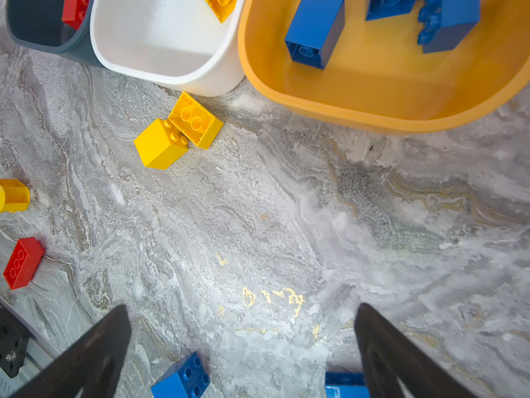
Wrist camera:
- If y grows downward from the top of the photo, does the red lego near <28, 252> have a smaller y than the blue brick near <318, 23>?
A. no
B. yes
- A. no
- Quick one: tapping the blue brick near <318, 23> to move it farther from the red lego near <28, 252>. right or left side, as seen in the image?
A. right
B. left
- B. left
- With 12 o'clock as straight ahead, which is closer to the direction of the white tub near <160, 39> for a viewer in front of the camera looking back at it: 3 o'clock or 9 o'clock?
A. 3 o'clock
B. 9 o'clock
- A. 3 o'clock
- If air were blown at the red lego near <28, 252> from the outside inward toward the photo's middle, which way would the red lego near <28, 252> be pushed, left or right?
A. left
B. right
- B. right
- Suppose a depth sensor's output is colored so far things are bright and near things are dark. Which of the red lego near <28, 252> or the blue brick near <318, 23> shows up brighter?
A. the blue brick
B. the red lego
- B. the red lego
